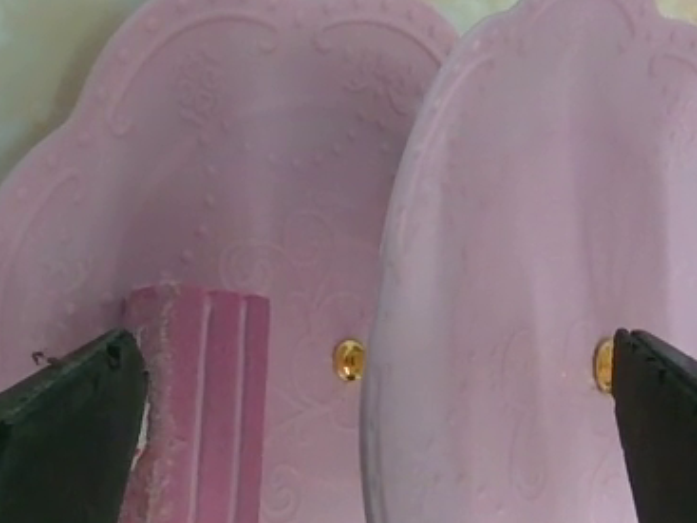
dist the spot at pixel (321, 232) to the spot at pixel (376, 116) in inches? Just the number.
Answer:
2
Depth estimate for the spot at pixel (428, 246), please. (in inches) Just the number.
Answer:
6
Does the spot at pixel (52, 482) or the spot at pixel (321, 232) sit farther from the camera?
Answer:
spot at pixel (321, 232)
What depth does the camera see the spot at pixel (673, 438) at in inches? Just the number.
Answer:
5
distance from camera to the spot at pixel (97, 468) in inches? Just the number.
Answer:
5
Depth comparison between the spot at pixel (149, 280) and the spot at pixel (376, 116): which is farther?
Answer:
spot at pixel (376, 116)
